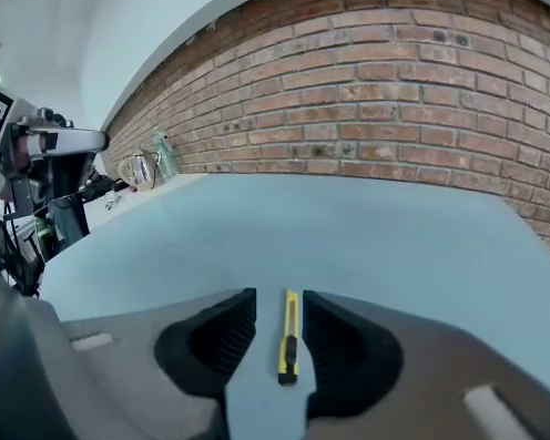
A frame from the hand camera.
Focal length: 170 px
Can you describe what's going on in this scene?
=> A gripper with two black fingers is positioned around a slim yellow and black object above a pale blue-grey tabletop. A brick wall runs behind the table, with some glassware and part of a robotic device off to the left.
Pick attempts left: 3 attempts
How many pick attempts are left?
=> 3 attempts
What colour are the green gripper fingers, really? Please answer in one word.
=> Black
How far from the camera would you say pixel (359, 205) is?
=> 13.8 inches
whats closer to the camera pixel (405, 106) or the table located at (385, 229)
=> the table located at (385, 229)
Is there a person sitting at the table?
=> No, nobody is visible.
